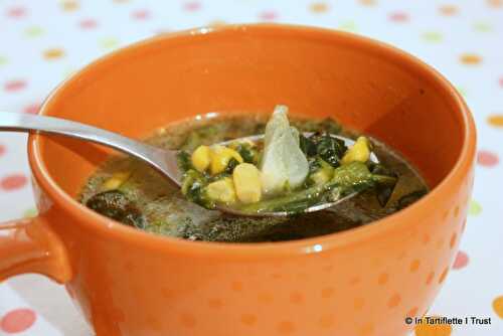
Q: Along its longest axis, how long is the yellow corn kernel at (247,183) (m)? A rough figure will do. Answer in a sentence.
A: Taking its longest dimension, the yellow corn kernel at (247,183) measures about 0.01 m.
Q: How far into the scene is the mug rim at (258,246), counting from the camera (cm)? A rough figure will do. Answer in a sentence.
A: In camera coordinates, the mug rim at (258,246) has a depth of 23 cm.
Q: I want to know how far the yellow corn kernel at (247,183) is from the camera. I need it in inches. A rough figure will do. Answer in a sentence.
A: The distance from the camera to the yellow corn kernel at (247,183) is 12 in.
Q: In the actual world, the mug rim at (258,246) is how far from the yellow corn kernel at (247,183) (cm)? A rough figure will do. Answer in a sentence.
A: The direct distance between the mug rim at (258,246) and the yellow corn kernel at (247,183) works out to 7 cm.
